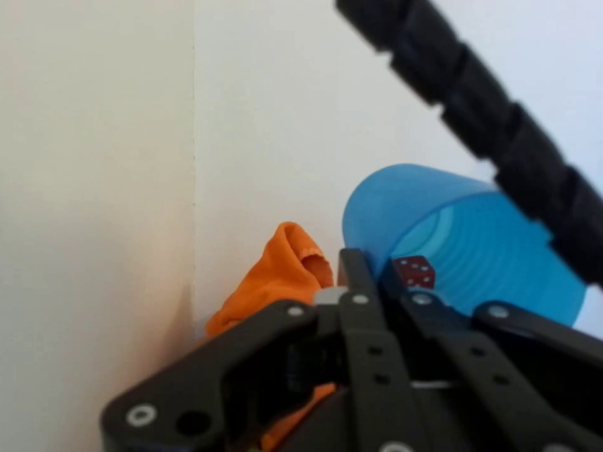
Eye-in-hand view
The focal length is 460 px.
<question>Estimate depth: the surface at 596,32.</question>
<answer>Roughly 68.2 centimeters from the viewpoint.</answer>
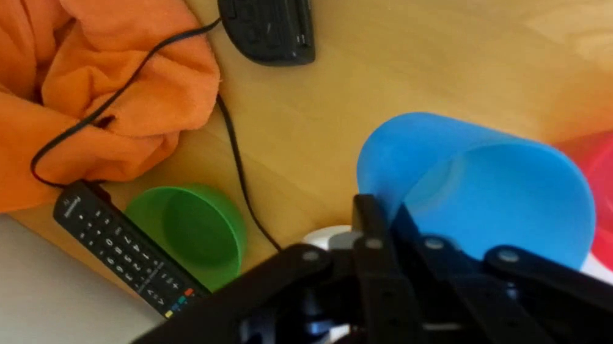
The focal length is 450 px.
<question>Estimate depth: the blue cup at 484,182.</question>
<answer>Roughly 19.1 centimeters from the viewpoint.</answer>
